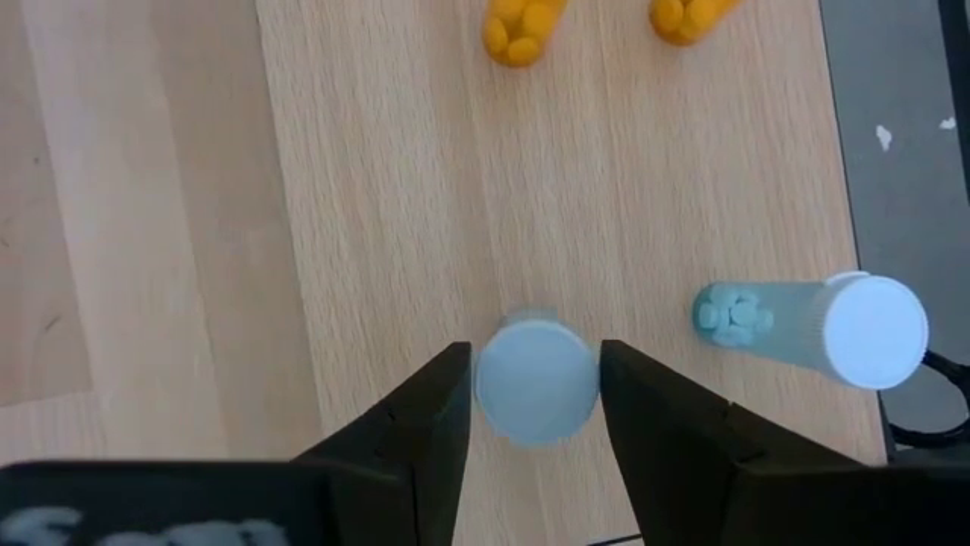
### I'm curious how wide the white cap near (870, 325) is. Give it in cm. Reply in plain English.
Around 2.7 centimeters, I'd say.

